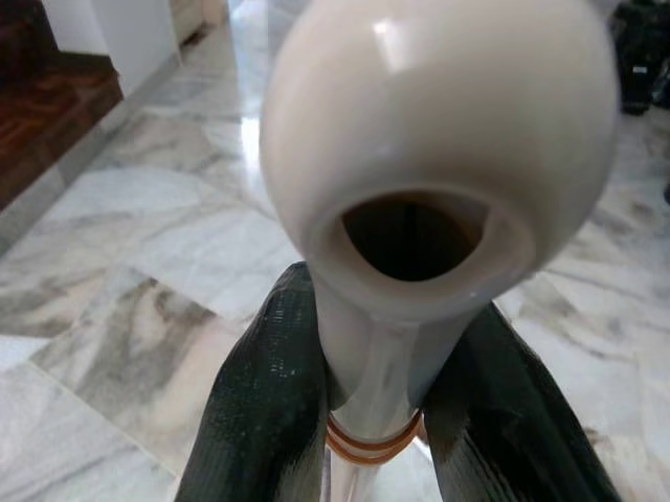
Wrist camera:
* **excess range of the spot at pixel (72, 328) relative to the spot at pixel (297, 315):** 87.3 cm
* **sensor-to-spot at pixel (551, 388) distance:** 6.1 cm
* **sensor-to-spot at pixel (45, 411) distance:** 81.5 cm
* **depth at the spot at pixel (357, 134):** 5.2 cm
